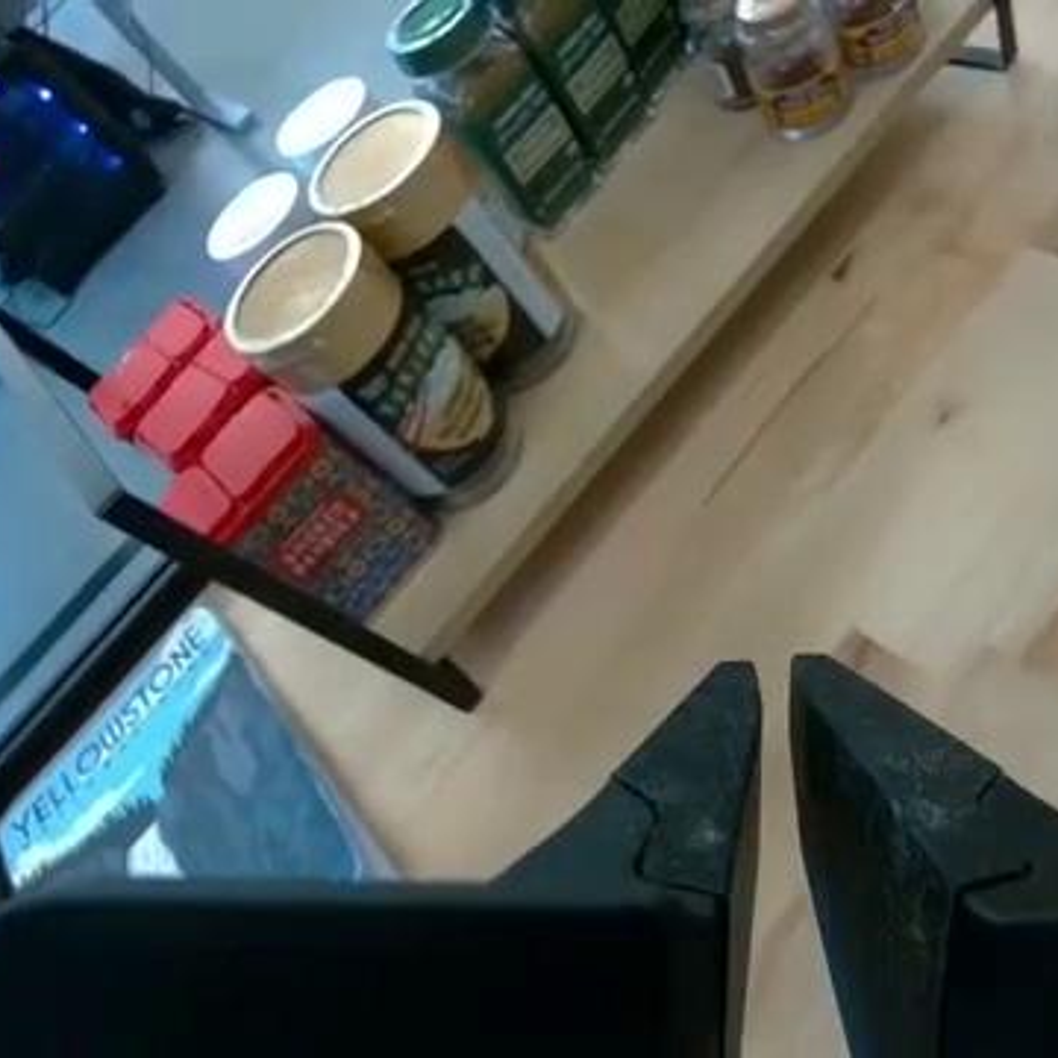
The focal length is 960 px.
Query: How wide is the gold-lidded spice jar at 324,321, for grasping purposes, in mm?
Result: 53 millimeters
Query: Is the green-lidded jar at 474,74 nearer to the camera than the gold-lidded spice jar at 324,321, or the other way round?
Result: the gold-lidded spice jar
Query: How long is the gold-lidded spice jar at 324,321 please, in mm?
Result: 122 millimeters
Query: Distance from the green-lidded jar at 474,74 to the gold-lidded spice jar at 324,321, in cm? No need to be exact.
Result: 16 centimeters
